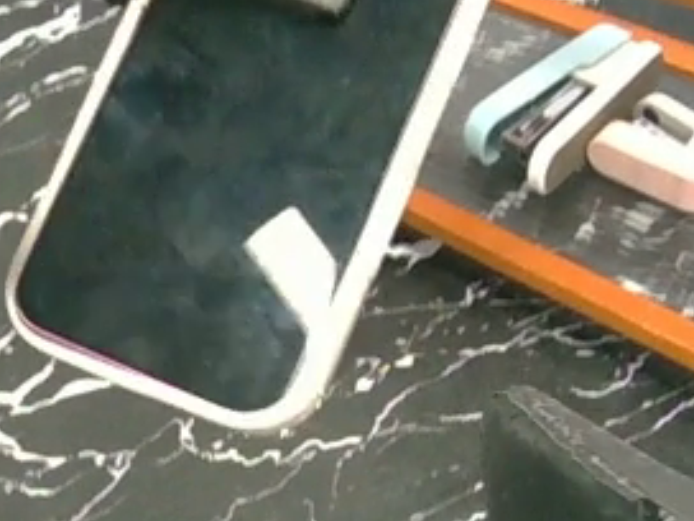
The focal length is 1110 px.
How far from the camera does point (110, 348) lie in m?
0.227

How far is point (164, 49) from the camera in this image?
0.812ft

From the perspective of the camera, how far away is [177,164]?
238 mm

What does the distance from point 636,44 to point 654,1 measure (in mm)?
114

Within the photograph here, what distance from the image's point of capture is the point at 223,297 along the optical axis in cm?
22.7

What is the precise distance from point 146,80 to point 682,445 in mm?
303

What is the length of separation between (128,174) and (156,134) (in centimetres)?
1.1

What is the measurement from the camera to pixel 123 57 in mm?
249

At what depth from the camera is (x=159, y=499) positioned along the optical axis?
453mm

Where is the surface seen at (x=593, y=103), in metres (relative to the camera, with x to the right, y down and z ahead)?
(0.114, -0.074, 0.536)

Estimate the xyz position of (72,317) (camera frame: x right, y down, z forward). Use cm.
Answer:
(-5.9, 1.2, 23.1)

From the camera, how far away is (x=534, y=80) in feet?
1.812

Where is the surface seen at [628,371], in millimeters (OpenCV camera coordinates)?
(118, 48, 487)

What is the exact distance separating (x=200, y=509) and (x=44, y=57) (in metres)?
0.342

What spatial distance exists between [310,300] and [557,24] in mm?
447

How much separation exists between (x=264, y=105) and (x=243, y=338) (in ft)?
0.169

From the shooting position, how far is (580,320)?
1.664ft

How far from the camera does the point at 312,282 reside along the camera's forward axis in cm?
22.5
